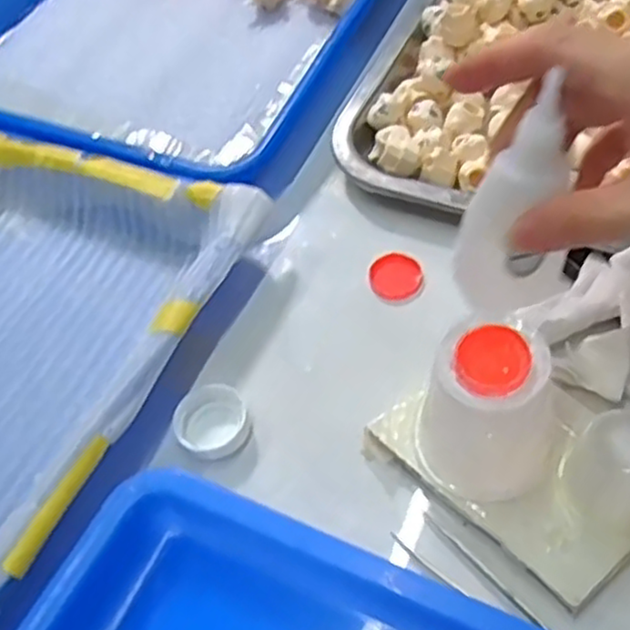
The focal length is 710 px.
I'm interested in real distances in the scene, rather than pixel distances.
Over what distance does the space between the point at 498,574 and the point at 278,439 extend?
108mm

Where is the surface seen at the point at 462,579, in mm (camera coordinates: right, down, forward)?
(56, 101, 258)

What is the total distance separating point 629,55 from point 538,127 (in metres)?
0.036

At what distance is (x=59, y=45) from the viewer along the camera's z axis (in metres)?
0.481

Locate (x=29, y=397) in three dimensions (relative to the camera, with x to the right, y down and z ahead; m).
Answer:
(-0.126, 0.038, 0.338)

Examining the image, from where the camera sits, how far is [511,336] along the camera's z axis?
0.774ft

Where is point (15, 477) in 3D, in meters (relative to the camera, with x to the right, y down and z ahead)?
(-0.123, 0.069, 0.313)

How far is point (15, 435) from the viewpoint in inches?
12.89

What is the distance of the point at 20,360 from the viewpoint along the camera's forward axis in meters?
0.351

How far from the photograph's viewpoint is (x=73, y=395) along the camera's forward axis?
1.101ft

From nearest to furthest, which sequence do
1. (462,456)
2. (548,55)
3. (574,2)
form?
(548,55) → (462,456) → (574,2)

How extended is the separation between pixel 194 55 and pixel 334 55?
9.8 cm

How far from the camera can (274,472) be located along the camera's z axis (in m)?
0.298

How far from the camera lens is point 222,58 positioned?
45.0 cm

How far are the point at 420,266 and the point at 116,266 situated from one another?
5.97 inches

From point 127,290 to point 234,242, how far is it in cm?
6.5

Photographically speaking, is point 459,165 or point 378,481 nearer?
point 378,481

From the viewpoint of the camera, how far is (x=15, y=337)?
35.9 centimetres

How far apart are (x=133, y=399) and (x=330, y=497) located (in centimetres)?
8.8

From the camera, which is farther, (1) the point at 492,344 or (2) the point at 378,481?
(2) the point at 378,481

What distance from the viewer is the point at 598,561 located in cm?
24.2

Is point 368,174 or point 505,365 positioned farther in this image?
point 368,174

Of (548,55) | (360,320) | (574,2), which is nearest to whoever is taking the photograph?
(548,55)
